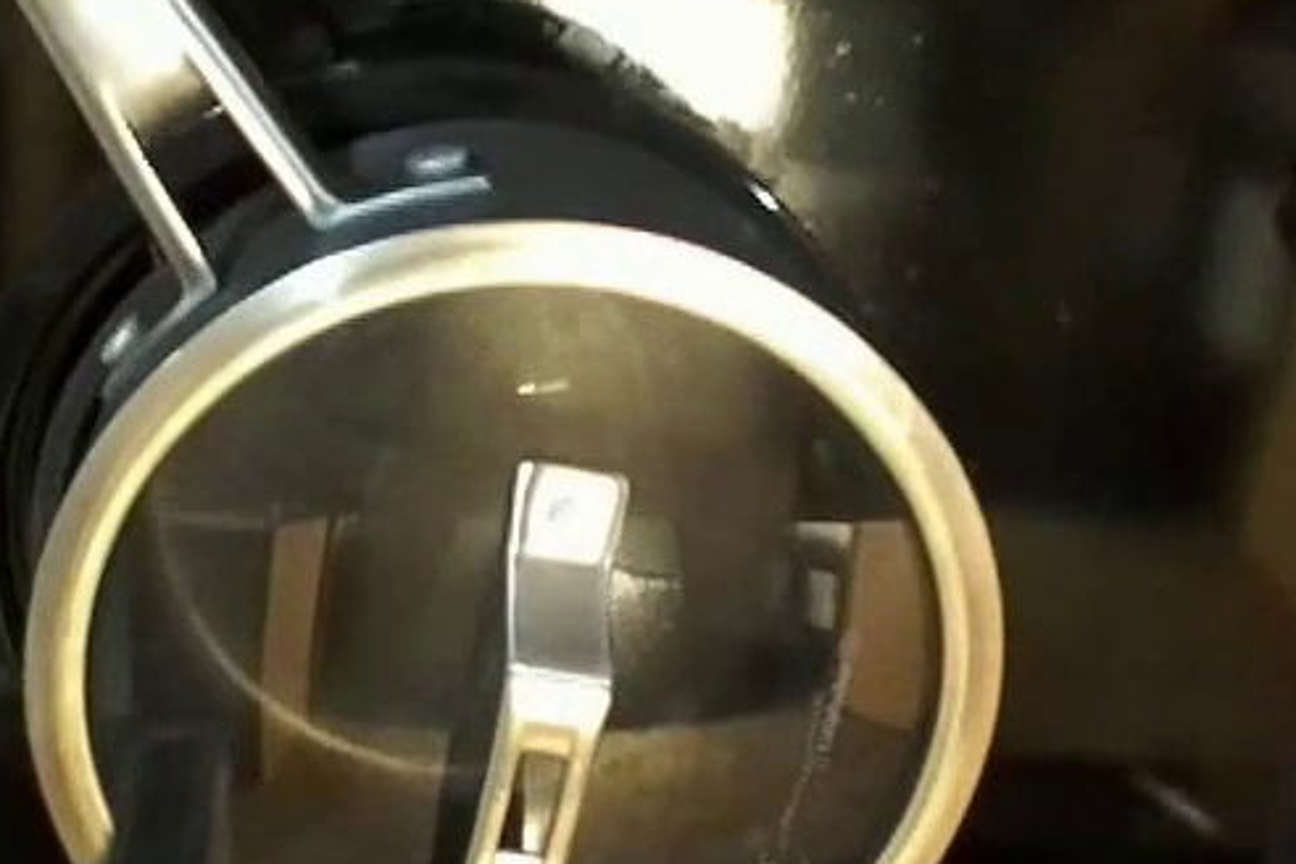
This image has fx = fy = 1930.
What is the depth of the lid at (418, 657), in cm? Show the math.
Real size ≈ 17.4 cm
Opposite edges: (30, 657), (997, 657)
Size in the image = 997 − 30 = 967 px
Distance from the camera = focal length × real size / size in the image = 1930 × 17.4 / 967 = 34.7 cm
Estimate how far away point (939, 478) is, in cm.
33.7
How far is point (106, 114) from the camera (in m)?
0.32
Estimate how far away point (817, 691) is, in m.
0.41
